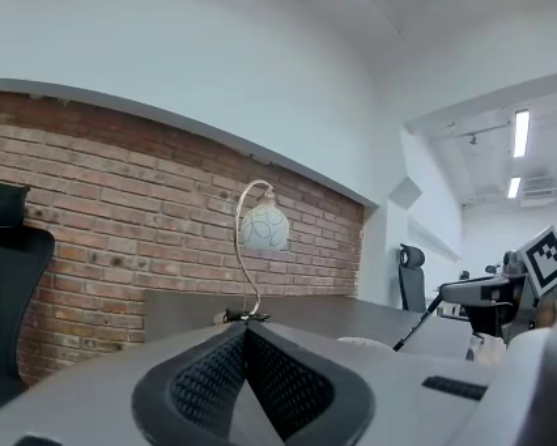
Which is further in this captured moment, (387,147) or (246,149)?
(387,147)

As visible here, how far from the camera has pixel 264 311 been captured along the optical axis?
686 millimetres

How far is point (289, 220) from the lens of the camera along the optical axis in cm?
108.7

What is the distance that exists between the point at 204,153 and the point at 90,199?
20.17 inches

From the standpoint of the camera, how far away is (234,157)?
0.906 metres

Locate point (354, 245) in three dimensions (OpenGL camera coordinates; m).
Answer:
(0.573, -0.165, -1.459)

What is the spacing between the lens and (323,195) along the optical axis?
1.275m

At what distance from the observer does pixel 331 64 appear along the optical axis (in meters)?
1.300

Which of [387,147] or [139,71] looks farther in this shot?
[387,147]

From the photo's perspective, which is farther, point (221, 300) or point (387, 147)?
point (387, 147)

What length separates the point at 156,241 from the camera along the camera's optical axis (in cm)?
67.0

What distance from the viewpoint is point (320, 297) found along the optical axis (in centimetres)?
111.9

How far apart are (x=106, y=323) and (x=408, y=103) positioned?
2.415 m

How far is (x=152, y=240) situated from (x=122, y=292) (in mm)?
236

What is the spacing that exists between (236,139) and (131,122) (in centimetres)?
45.7

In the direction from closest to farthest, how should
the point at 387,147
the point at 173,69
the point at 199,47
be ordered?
the point at 173,69
the point at 199,47
the point at 387,147

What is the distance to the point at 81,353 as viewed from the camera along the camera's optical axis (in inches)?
17.41

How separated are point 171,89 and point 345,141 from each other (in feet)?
3.500

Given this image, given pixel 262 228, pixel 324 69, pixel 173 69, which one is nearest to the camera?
pixel 262 228

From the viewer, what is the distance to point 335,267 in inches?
51.33

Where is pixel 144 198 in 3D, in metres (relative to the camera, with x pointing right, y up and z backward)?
(-0.516, 0.098, -0.652)

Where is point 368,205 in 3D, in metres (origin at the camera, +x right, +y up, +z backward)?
(0.685, 0.127, -1.478)

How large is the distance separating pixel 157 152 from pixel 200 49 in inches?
21.45
